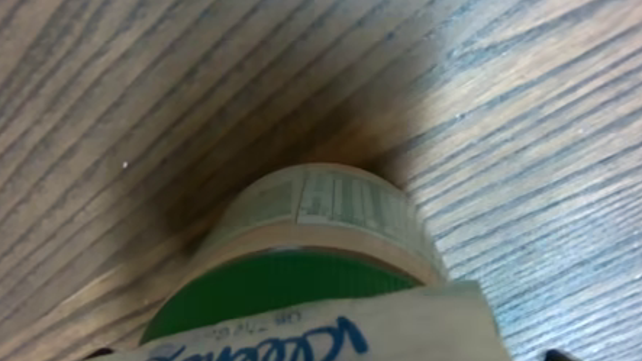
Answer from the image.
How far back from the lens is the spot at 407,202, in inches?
5.2 inches
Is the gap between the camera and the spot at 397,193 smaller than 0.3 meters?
yes
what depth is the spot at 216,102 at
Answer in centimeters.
13.3 centimeters
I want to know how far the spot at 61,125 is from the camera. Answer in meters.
0.138 meters
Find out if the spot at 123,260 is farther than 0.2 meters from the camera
no
